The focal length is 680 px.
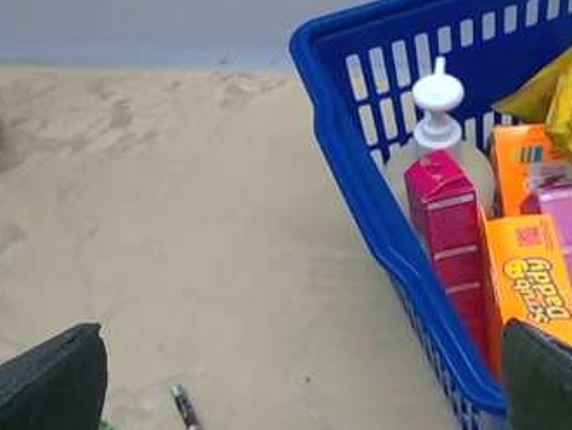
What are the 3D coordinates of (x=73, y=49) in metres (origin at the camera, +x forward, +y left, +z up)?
(0.839, 0.255, 0.199)

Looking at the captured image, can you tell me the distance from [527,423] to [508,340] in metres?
0.019

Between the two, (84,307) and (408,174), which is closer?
(408,174)

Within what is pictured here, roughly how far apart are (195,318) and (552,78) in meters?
0.332

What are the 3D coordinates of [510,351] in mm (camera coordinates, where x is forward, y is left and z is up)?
(137, -46, -28)

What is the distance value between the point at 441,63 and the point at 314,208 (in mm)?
223

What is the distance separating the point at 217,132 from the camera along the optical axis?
27.78 inches

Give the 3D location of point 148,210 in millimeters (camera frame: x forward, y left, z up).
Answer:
(652, 130, 4)

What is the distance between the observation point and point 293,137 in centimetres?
68.1

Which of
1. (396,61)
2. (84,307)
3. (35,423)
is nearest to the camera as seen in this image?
(35,423)

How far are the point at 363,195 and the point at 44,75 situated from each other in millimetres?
592

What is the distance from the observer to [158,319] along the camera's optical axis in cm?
57.0

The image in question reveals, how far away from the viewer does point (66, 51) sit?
0.844 m

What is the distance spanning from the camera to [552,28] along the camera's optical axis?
0.488m

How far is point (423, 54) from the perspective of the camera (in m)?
0.477

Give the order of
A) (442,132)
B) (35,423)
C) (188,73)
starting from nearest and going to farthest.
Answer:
(35,423), (442,132), (188,73)

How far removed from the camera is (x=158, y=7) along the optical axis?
77.0 centimetres

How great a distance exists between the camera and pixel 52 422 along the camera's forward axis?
0.385 ft

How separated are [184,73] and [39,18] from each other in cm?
19.9

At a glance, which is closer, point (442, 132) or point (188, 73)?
point (442, 132)

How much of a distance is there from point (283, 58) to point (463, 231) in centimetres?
41.7

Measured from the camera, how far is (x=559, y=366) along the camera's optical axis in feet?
0.365
